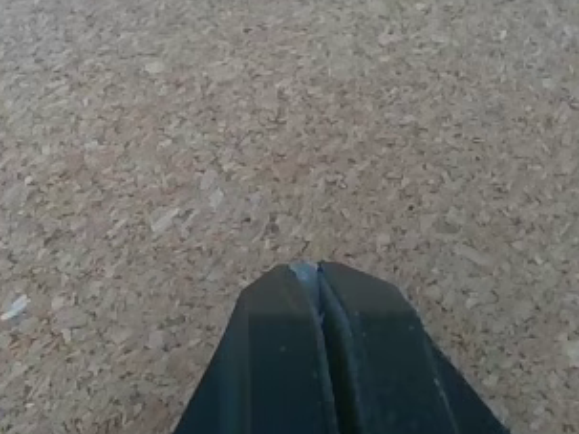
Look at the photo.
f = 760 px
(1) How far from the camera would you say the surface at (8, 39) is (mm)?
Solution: 141 millimetres
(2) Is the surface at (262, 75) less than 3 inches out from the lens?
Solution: no
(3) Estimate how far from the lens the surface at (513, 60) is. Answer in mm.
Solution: 136 millimetres
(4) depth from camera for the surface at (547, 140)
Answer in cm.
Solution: 12.4 centimetres
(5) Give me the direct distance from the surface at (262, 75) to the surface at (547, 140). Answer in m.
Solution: 0.049 metres
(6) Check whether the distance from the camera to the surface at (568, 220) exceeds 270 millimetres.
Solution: no
